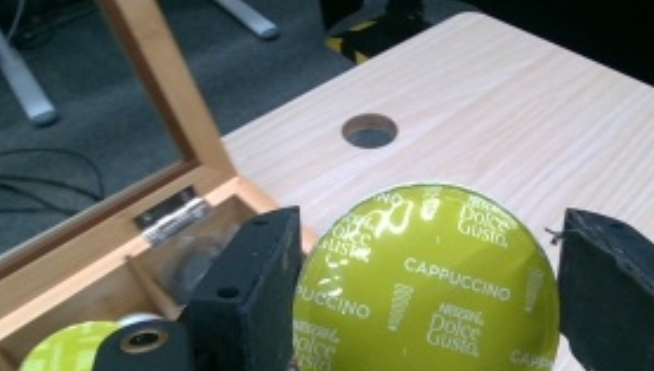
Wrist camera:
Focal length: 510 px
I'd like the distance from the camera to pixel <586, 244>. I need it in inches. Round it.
3 inches
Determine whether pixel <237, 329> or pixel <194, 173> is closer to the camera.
pixel <237, 329>
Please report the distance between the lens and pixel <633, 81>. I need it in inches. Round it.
19 inches
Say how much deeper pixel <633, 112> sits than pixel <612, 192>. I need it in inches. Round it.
3 inches
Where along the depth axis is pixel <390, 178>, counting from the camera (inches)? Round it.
16 inches
